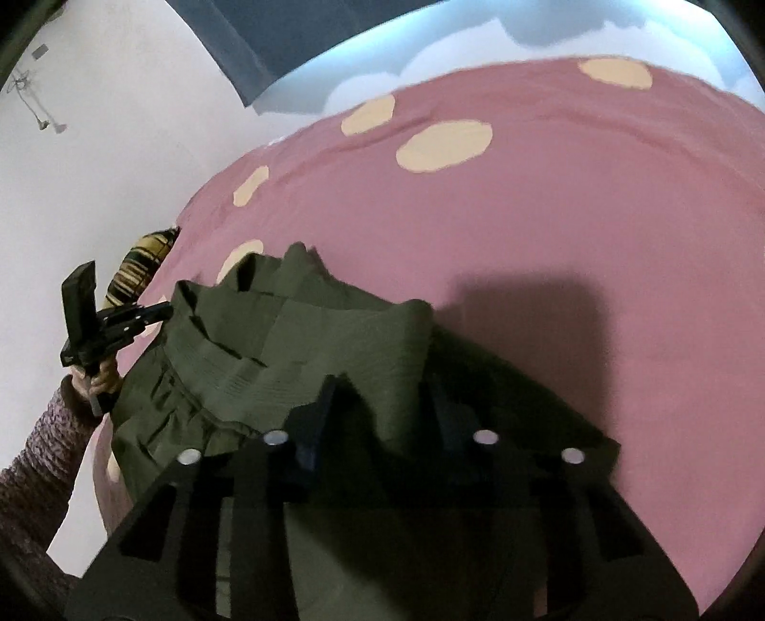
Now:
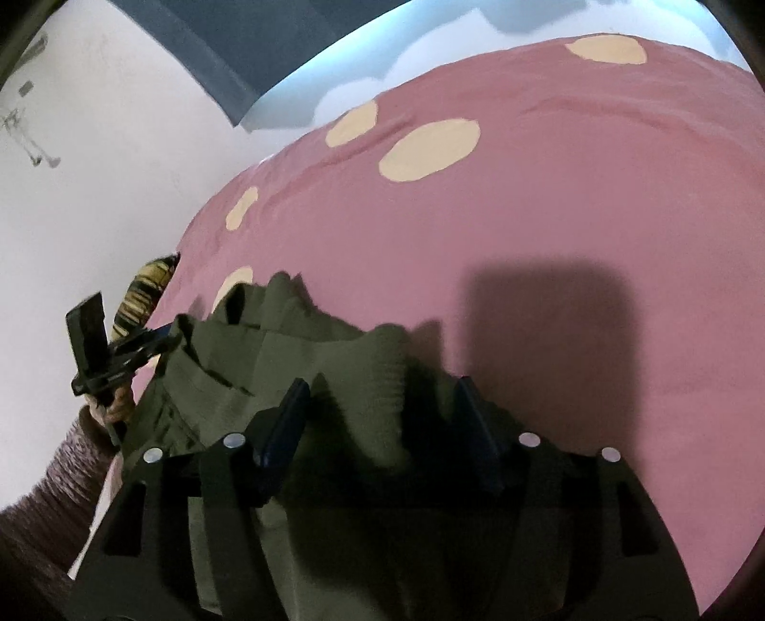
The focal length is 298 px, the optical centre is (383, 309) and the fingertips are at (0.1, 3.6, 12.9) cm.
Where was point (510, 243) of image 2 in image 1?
[519, 232]
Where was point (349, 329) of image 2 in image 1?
[365, 297]
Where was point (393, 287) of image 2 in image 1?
[410, 262]
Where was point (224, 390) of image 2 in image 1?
[232, 360]
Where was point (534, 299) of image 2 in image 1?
[540, 280]
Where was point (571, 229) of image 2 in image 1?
[573, 225]
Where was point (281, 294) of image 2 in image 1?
[297, 263]
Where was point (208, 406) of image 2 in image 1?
[214, 374]
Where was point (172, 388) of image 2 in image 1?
[174, 355]
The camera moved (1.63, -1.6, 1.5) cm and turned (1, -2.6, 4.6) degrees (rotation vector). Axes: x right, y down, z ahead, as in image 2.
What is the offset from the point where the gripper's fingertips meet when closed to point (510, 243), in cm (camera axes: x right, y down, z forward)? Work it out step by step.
In image 1: (519, 232)
Lens distortion: too large to triangulate
Depth ≈ 14.4 cm
Right of the camera ≈ 6.7 cm
Down from the camera ≈ -3.5 cm
From the fingertips = (right, down, depth) - fingertips = (6.7, -3.5, 14.4) - (0.1, 3.6, 12.9) = (6.6, -7.1, 1.5) cm
Between the fingers? no
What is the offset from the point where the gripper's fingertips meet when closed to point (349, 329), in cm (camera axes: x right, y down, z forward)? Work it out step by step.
In image 1: (365, 297)
Lens distortion: small
With the camera's turn undone = (365, 297) rotated by (-1, 2.6, -4.6) degrees = (378, 303)
Disparity in x = 378 - 349 = 29 px
Pixels from centre = 378 - 383 = -5 px
Depth = (focal length * move right - pixels from centre * move ahead) / disparity = (298 * 1.63 - (-5) * 1.5) / 29 = (485.74 - (-7.5)) / 29 = 493.24 / 29 = 17.0 cm
Right of the camera = (x - centre x) * depth / focal length = (349 - 383) * 17.0 / 298 = -1.9 cm
Down from the camera = (y - centre y) * depth / focal length = (329 - 309) * 17.0 / 298 = 1.1 cm
From the fingertips = (right, down, depth) - fingertips = (-1.9, 1.1, 17.0) - (0.1, 3.6, 12.9) = (-2.0, -2.5, 4.1) cm
Between the fingers? no
